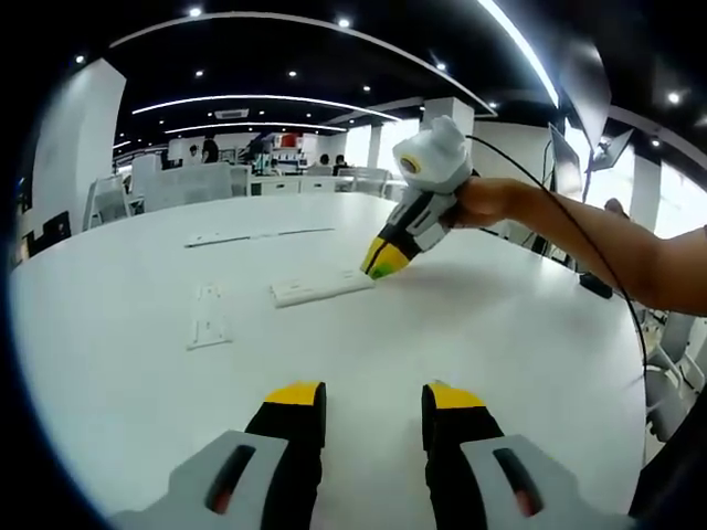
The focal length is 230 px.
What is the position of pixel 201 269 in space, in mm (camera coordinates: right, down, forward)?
(-217, -4, 247)

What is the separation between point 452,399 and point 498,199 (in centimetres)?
23.7

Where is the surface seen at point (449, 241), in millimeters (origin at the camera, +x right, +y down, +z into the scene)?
(174, -69, 484)

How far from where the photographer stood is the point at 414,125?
4.68 meters

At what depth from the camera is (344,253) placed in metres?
0.34

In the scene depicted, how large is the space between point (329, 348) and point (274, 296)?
9.0cm

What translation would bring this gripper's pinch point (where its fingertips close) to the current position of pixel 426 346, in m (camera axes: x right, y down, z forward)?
(0.049, 0.008, 0.053)

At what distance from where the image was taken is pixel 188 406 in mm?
92

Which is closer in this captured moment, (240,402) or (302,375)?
(240,402)

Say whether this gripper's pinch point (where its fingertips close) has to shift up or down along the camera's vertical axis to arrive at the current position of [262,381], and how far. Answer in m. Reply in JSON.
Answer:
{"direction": "down", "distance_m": 0.019}

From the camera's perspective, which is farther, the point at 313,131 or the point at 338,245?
the point at 313,131

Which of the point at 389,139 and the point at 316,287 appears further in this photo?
the point at 389,139

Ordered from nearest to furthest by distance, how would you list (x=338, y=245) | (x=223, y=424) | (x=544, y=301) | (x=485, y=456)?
(x=485, y=456), (x=223, y=424), (x=544, y=301), (x=338, y=245)

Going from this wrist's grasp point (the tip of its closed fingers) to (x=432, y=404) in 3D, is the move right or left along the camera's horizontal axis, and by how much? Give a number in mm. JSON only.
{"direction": "right", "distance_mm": 29}

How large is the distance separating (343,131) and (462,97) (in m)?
3.49

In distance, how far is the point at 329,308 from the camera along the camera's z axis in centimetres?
21.3

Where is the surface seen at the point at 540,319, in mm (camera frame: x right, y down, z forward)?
(206, 56, 221)

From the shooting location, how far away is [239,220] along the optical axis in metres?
0.48

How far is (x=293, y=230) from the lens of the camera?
0.43 m

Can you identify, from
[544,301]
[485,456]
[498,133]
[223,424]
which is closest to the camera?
[485,456]

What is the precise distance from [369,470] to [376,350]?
3.68 inches

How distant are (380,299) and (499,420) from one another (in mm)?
161

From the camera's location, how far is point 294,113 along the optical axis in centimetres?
514.7

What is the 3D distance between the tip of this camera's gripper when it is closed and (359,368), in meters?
0.03

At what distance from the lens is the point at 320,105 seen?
15.284ft

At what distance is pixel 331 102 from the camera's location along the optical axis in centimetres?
420.0

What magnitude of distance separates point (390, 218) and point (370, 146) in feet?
20.12
